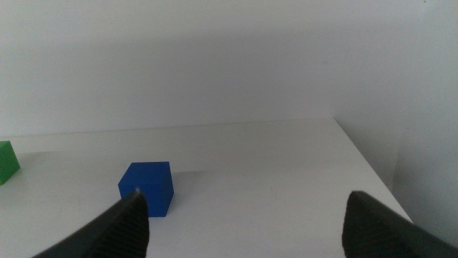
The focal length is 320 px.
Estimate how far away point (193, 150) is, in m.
0.566
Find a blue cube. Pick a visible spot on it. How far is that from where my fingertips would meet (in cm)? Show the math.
Where the fingertips would meet: at (247, 214), depth ≈ 11.9 cm
Blue cube: at (147, 188), depth ≈ 38.9 cm
Forward = object depth - fingertip depth = 38.9 - 11.9 = 27.0 cm
Right of the fingertips ≈ -10.5 cm
Down from the fingertips ≈ 4.0 cm
Distance = sqrt(forward^2 + right^2 + down^2) = sqrt(27.0^2 + (-10.5)^2 + 4.0^2) = 29.2 cm
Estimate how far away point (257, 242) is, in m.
0.366
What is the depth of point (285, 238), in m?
0.370
